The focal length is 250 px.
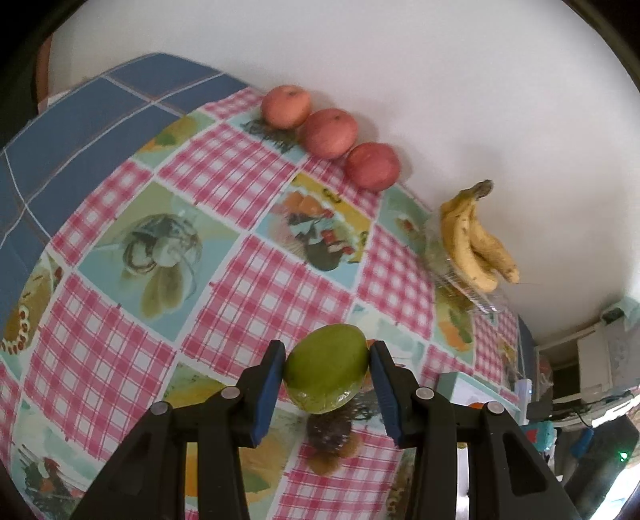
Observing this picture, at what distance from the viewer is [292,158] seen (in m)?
0.287

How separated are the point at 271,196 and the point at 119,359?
0.212 metres

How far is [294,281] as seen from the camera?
228mm

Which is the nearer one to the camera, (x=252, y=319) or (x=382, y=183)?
(x=252, y=319)

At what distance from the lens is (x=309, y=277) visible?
237 mm

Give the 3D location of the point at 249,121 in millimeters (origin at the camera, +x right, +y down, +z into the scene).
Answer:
(-104, -221, 275)

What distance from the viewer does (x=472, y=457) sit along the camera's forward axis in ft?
0.185

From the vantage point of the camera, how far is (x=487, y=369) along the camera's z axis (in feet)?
1.108

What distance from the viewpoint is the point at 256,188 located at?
0.787ft

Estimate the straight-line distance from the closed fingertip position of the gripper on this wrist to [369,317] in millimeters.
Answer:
133

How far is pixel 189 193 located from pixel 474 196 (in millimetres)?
344

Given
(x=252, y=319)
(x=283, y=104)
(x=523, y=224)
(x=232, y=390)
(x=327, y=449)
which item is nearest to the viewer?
(x=232, y=390)

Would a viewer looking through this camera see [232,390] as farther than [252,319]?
No

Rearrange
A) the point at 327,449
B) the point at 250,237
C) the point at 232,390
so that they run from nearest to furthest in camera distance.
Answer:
1. the point at 232,390
2. the point at 327,449
3. the point at 250,237

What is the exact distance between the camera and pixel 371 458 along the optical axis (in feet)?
0.654

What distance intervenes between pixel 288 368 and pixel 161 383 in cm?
11.4

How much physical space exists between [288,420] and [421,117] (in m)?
0.429

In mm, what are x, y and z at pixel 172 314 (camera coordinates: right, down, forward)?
(-118, 25, 165)

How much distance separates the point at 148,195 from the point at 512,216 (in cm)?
55.5

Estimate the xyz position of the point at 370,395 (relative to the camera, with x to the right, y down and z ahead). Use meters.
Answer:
(0.046, 0.114, 0.226)

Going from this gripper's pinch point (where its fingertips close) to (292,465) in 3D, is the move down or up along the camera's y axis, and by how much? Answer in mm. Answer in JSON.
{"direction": "down", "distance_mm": 121}

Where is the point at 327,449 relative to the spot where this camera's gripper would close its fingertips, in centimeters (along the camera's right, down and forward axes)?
(0.3, 9.7, 3.1)

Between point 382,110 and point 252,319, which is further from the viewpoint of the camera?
point 382,110

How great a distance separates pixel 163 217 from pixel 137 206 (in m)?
0.031

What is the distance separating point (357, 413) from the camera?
0.212 metres

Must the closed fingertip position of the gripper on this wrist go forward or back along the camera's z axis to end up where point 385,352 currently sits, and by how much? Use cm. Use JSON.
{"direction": "back", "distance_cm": 2.3}

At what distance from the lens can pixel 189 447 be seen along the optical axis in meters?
0.133
